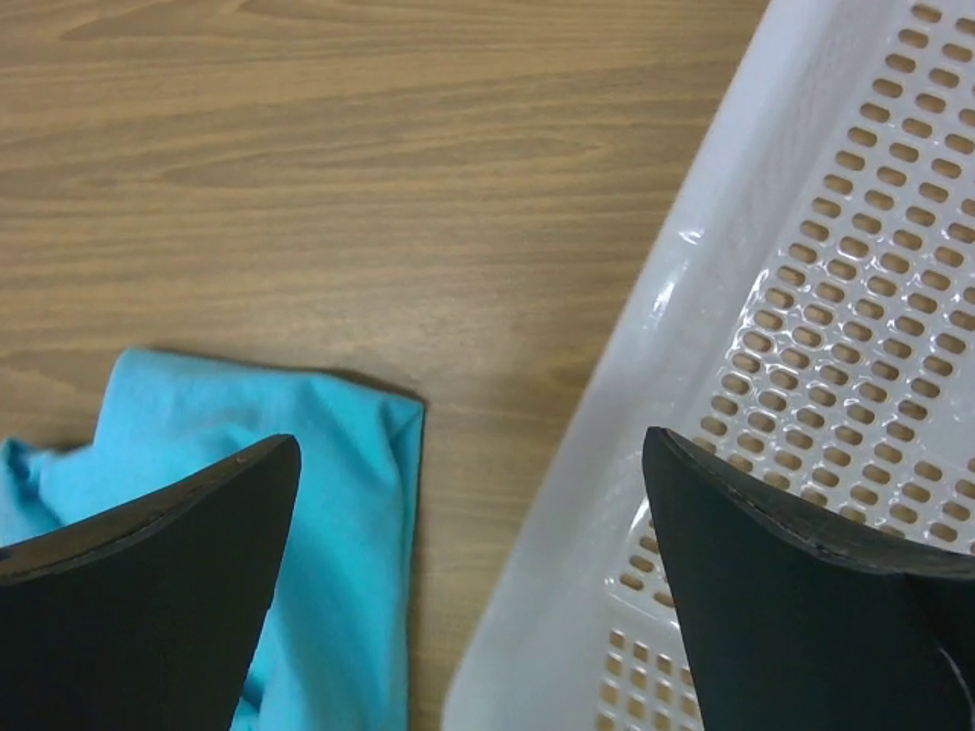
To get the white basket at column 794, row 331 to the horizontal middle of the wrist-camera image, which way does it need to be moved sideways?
Left

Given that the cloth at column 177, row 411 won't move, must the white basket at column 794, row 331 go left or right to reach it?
Left

